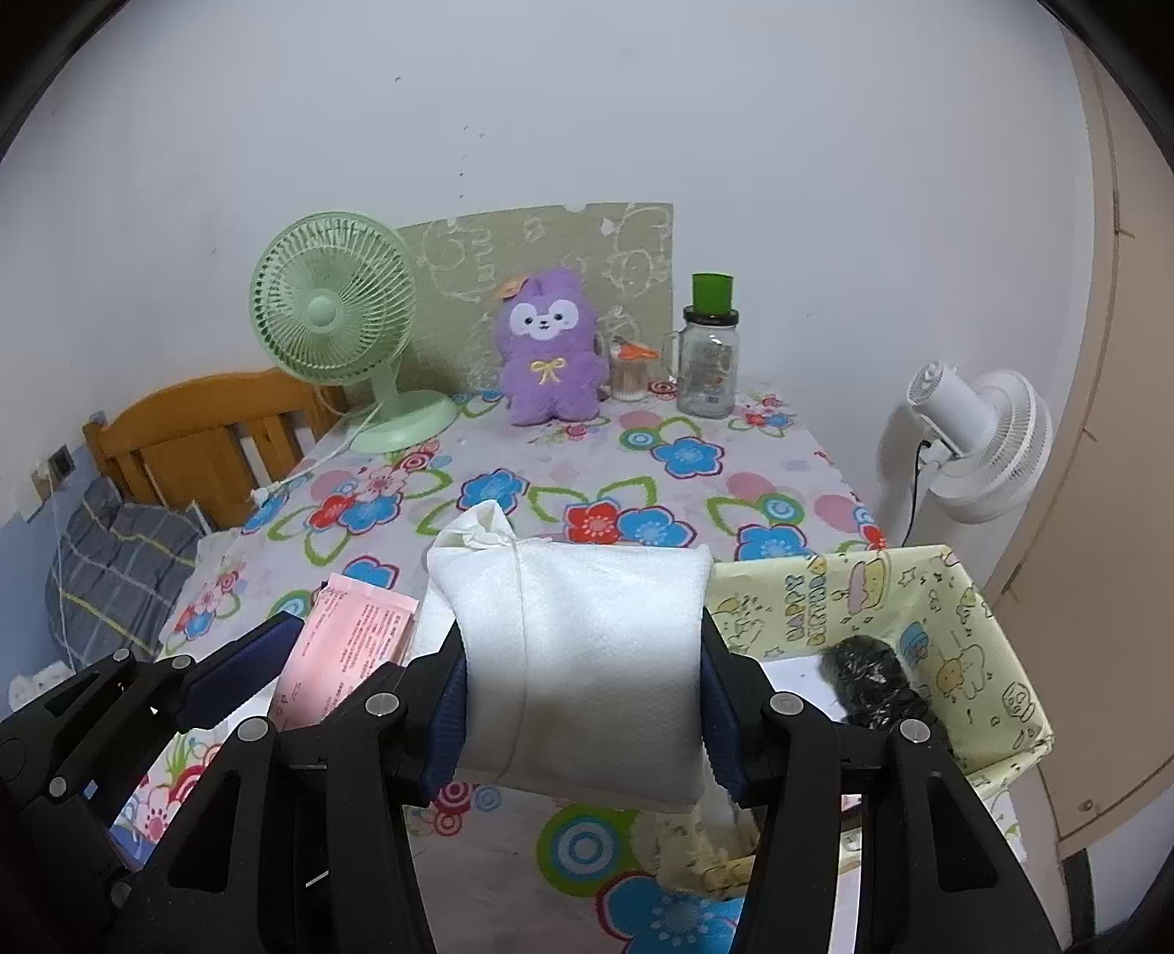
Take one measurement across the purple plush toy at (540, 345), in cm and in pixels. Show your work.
Real span ~ 12.6 cm
Endpoints: (499, 349), (593, 342)
Apparent span = sqrt((593 - 499)**2 + (349 - 342)**2) = 94 px
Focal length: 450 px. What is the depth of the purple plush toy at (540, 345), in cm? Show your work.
Depth = focal length * real span / apparent span = 450 * 12.6 / 94 = 60.3 cm
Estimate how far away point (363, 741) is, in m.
0.064
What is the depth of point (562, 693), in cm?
9.6
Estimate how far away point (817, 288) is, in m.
0.595
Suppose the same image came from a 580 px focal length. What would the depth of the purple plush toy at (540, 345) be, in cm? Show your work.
Depth = focal length * real span / apparent span = 580 * 12.6 / 94 = 77.7 cm
